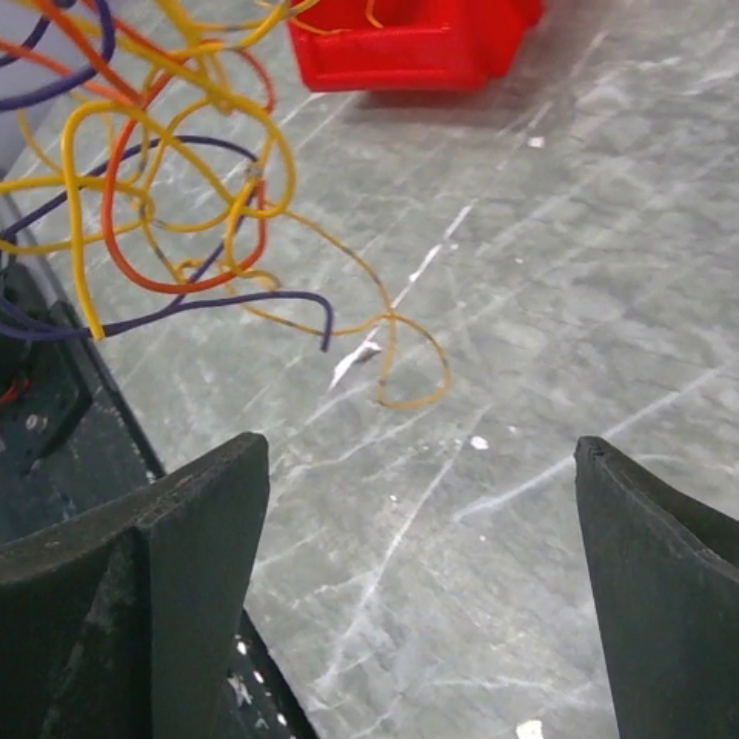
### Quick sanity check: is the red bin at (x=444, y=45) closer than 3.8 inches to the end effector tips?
no

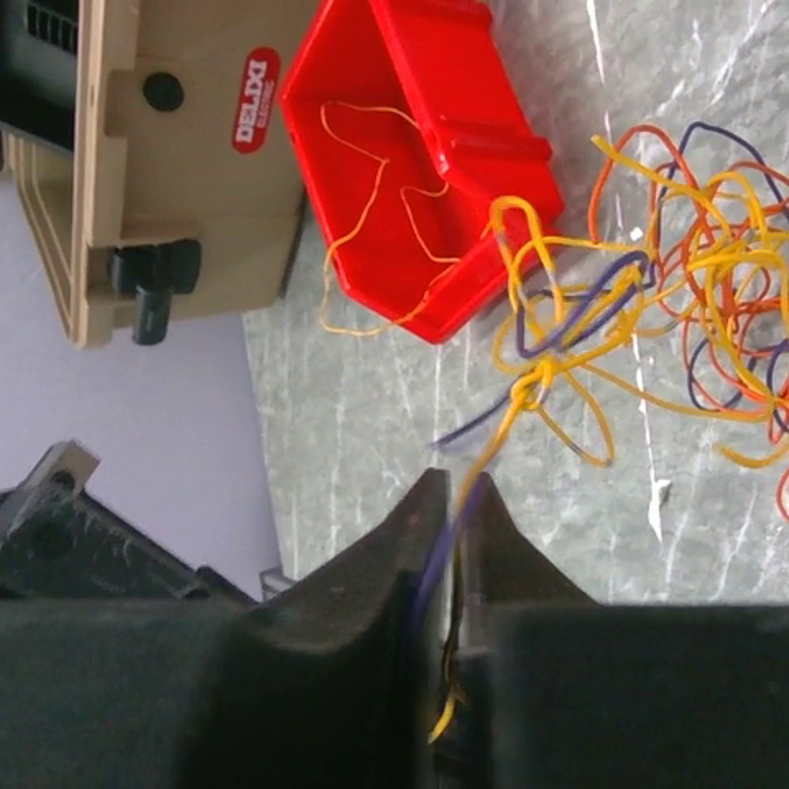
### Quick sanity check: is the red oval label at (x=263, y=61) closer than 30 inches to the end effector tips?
yes

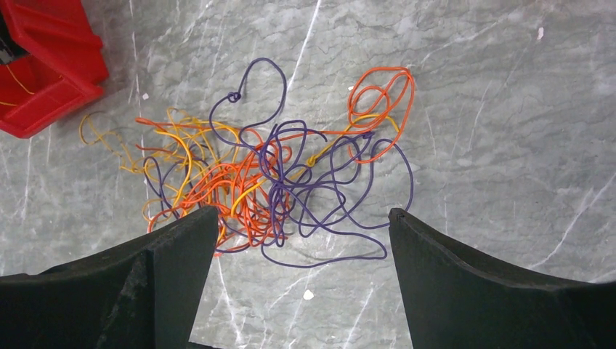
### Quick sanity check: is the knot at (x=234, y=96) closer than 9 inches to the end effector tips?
yes

